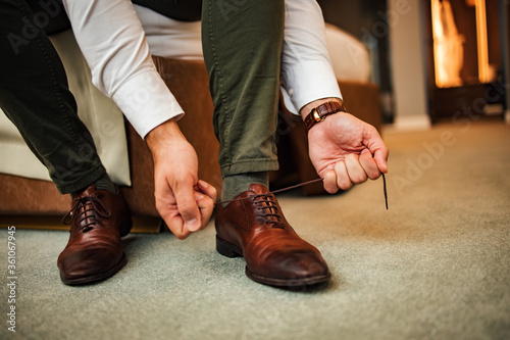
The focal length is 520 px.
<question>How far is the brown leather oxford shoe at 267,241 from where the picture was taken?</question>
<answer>About 73.7 centimetres.</answer>
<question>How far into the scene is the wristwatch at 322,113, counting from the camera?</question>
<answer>Looks like 82.9 centimetres.</answer>
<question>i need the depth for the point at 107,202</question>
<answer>Maybe 89.9 centimetres.</answer>
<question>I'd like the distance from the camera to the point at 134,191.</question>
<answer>That's 103.1 centimetres.</answer>
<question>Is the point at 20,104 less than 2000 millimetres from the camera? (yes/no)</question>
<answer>yes</answer>
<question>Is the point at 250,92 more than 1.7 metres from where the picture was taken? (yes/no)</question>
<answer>no</answer>
